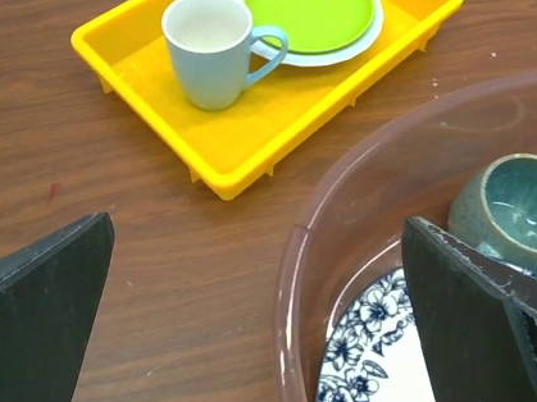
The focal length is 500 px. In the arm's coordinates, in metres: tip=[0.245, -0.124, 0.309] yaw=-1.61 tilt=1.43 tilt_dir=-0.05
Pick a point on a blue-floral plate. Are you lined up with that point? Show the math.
Blue-floral plate: pixel (374, 394)
Where the gripper would land if it went straight down: (258, 384)
Error right in the picture ~ 0.080 m
Error up in the picture ~ -0.015 m
Picture right, in the arm's axes = (cos(yaw), sin(yaw)) = (cos(-1.61), sin(-1.61)) = (-0.039, -0.999)
Picture up, in the arm's axes = (-sin(yaw), cos(yaw)) = (0.999, -0.039)
Move = error right * picture right + error up * picture up = 0.080 * (-0.039, -0.999) + (-0.015) * (0.999, -0.039) = (-0.018, -0.079) m
Target = tip + move = (0.245, -0.124) + (-0.018, -0.079) = (0.227, -0.203) m
Distance to move = sqrt((-0.018)**2 + (-0.079)**2) = 0.081 m
Lined up (within 0.02 m)? 0.081 >= 0.02, so no
